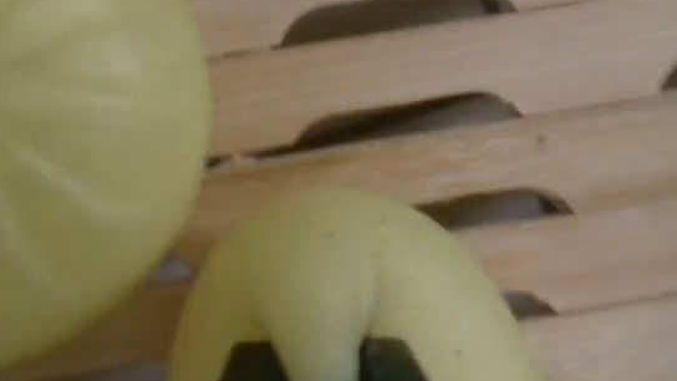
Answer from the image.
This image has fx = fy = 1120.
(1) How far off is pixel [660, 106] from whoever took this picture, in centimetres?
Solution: Approximately 14.8 centimetres
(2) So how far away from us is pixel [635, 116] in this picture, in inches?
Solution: Approximately 5.8 inches
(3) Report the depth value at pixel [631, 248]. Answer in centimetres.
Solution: Approximately 14.9 centimetres
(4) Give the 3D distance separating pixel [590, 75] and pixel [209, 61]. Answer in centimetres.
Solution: Approximately 4.9 centimetres
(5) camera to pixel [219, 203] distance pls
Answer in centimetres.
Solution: Approximately 13.6 centimetres
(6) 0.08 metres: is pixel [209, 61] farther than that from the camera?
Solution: Yes
